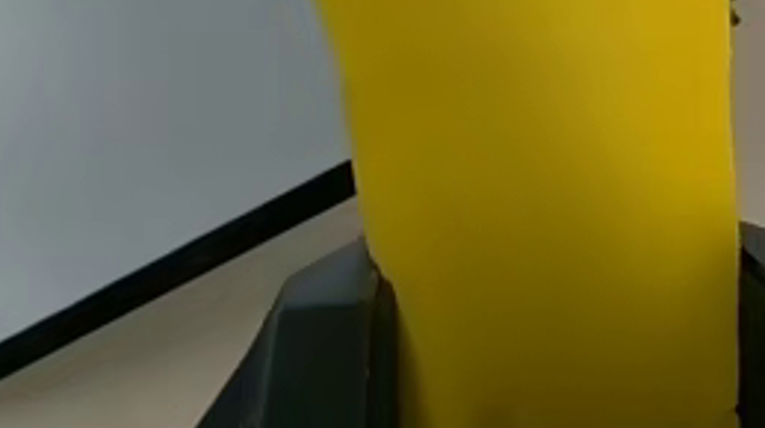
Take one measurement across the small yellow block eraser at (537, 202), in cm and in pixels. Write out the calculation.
Actual size ≈ 2.6 cm
Endpoints: (366, 214), (734, 190)
Size in the image = sqrt((734 - 366)^2 + (214 - 190)^2) = 369 px
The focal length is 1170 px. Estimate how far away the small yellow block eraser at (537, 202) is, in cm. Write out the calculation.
Depth = focal length * actual size / size in the image = 1170 * 2.6 / 369 = 8.2 cm
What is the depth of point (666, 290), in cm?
8.0
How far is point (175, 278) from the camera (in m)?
0.176
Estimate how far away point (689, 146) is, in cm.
8.1
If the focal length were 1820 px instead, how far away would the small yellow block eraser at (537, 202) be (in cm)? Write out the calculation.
Depth = focal length * actual size / size in the image = 1820 * 2.6 / 369 = 12.8 cm
